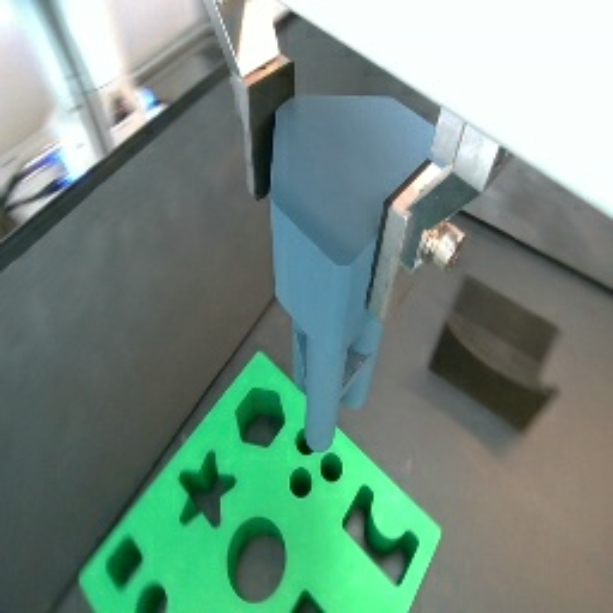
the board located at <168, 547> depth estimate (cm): 33
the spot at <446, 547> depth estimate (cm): 38
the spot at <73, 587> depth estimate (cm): 36
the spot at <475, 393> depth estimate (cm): 44
